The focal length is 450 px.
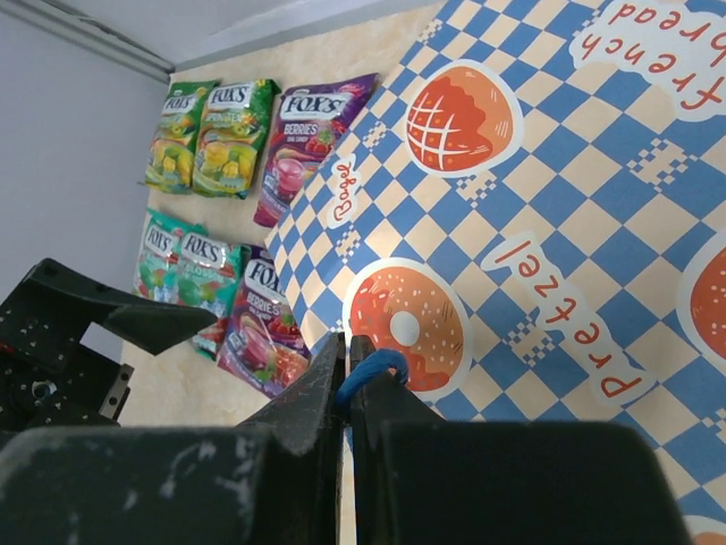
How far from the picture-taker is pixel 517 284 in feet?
0.50

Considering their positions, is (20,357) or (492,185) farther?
(20,357)

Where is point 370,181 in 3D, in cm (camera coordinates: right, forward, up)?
(0.3, 19.8, 4.2)

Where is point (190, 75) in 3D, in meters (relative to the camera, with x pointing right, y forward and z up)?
(-0.268, 0.685, 0.312)

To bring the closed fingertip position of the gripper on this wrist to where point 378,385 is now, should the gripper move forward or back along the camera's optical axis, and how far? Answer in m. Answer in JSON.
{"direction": "back", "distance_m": 0.056}

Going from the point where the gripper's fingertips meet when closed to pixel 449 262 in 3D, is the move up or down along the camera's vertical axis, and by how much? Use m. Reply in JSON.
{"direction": "up", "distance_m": 0.025}

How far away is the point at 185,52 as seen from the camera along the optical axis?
697 millimetres

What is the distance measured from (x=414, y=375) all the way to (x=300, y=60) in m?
0.46

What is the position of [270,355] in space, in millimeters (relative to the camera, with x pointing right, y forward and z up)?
(-95, 457, -82)

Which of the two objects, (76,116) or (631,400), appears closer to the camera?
(631,400)

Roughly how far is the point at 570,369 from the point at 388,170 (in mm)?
108

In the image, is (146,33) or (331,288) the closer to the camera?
(331,288)

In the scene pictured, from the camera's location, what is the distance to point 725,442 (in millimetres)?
111

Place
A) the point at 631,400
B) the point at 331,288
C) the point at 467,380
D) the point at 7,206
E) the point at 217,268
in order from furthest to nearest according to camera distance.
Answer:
the point at 7,206
the point at 217,268
the point at 331,288
the point at 467,380
the point at 631,400

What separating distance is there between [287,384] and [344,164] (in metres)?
0.29

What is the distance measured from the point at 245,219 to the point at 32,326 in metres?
0.29

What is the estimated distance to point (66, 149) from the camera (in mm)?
684

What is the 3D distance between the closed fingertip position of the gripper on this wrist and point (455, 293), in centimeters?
4.2

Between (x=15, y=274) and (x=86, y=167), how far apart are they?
0.20m

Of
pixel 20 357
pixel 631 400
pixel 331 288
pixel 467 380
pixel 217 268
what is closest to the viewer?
pixel 631 400

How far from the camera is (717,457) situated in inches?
4.37

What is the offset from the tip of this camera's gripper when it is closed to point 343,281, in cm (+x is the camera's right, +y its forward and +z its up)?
(-0.5, 4.1, 1.8)

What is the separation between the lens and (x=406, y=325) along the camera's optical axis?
166 mm

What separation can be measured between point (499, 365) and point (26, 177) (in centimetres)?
76.4

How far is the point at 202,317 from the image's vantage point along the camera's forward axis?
301 millimetres

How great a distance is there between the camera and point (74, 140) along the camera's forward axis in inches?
27.16

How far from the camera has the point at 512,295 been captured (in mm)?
151
